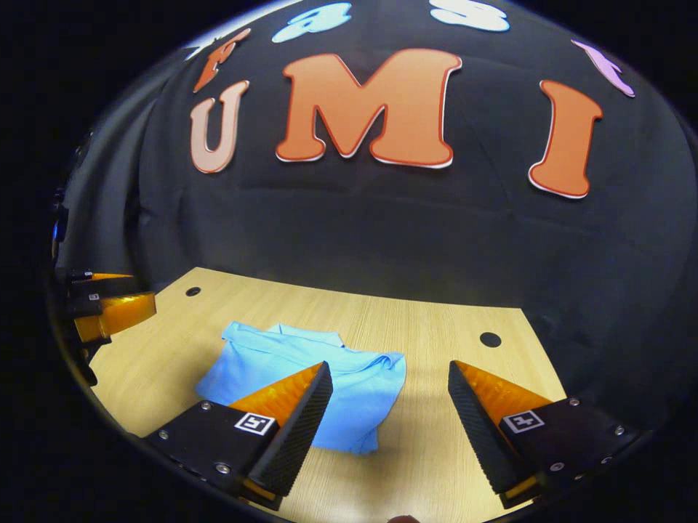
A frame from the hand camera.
(1) The point at (459,242) is how far from the camera in inches? Use a full sentence.
Solution: The distance between the lens and the point at (459,242) is 16.5 in.
(2) Guess how far the point at (563,290) is from the lens. In inches, please. Use a full sentence.
Solution: In this image, the depth of the point at (563,290) is roughly 14.9 in.
(3) Need to know if the point at (509,393) is further from the camera than the point at (294,157).
Solution: no
(4) distance from camera to the point at (551,234) in inches? Use a full sentence.
Solution: The distance between the lens and the point at (551,234) is 12.9 in.
